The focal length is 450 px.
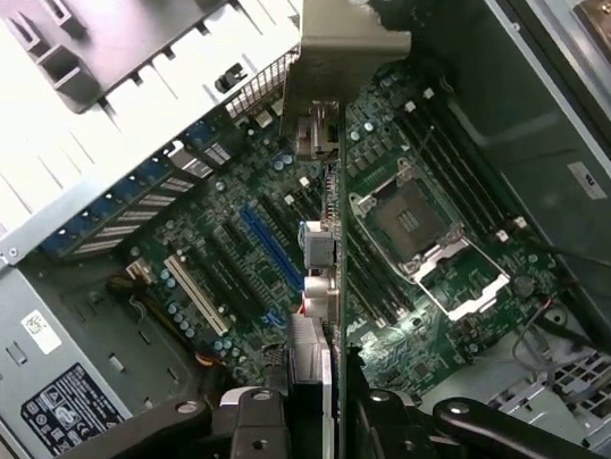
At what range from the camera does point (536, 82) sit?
27.9cm

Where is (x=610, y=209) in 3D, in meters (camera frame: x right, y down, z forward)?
(0.206, -0.013, 0.309)

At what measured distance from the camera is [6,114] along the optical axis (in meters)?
0.420

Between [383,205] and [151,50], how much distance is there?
0.865 ft

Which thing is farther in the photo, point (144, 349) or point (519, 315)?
point (519, 315)

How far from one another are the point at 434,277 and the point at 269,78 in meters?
0.231

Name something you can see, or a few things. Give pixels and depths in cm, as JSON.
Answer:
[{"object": "motherboard", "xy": [232, 239], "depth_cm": 40.3}]

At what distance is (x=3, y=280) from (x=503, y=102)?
362 mm

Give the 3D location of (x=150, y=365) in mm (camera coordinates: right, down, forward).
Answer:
(-119, 104, 335)

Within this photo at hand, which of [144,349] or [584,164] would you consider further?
[144,349]

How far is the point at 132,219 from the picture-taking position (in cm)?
35.2

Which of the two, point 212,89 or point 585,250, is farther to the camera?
point 585,250

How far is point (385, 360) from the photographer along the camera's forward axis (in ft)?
1.382

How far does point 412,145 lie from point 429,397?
237mm

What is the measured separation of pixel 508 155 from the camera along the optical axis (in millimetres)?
388

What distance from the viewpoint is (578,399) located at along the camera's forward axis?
361mm

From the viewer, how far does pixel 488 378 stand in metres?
0.433

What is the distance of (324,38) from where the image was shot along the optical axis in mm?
97
